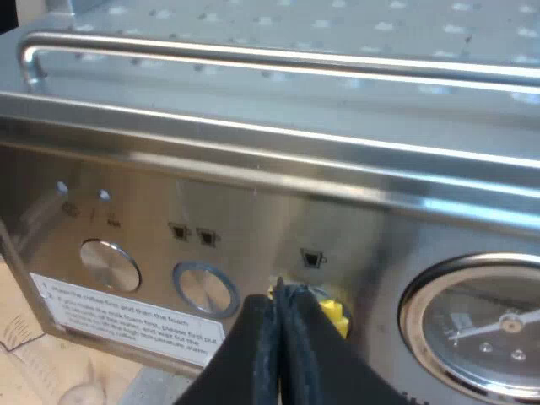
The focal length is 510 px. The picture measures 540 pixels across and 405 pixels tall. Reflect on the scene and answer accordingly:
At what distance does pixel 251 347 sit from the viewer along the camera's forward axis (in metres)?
0.093

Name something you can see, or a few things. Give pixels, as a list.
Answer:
- white instruction sticker (126, 321)
- rail (253, 59)
- round button (205, 286)
- knob (110, 264)
- pressure gauge (484, 326)

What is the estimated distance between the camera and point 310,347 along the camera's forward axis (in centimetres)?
9.4

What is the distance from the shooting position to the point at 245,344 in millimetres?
94
